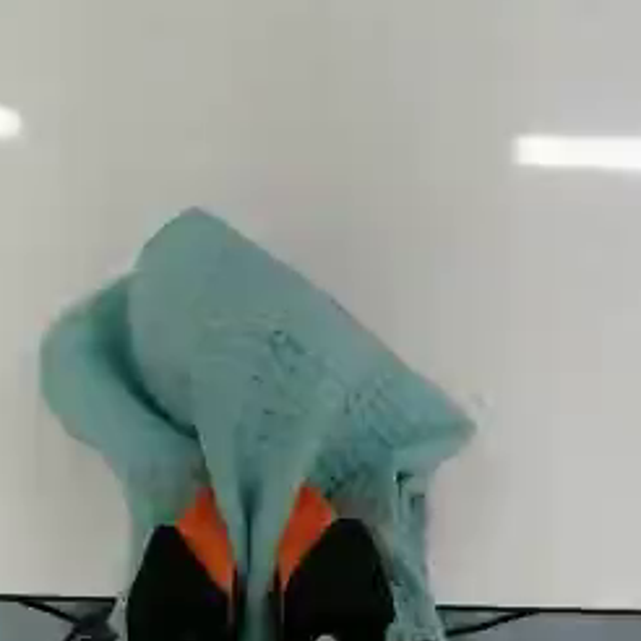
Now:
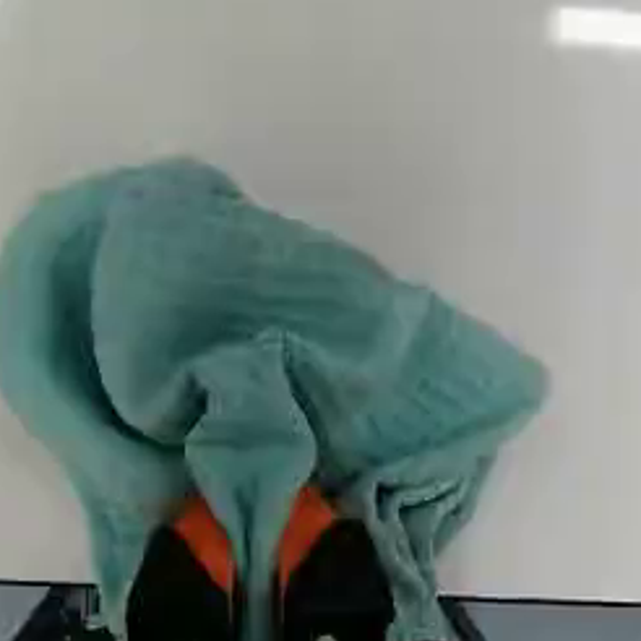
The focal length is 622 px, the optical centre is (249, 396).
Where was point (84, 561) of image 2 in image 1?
[104, 573]
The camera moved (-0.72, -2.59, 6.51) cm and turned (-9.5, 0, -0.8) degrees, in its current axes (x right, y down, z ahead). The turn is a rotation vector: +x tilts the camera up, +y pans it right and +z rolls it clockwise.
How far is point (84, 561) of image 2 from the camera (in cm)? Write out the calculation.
In image 1: (104, 573)
Lens distortion: small
Without the rotation = (104, 573) rotated by (9.5, 0, 0.8) degrees = (107, 464)
Shift in y = 464 − 561 = -97 px
Pixels from centre = 464 − 396 = 68 px
Depth = (focal length × move down − pixels from centre × move ahead) / shift = (622 × (-2.59) − 68 × 6.51) / (-97) = (-1610.98 − 442.68) / (-97) = -2053.66 / (-97) = 21.2 cm
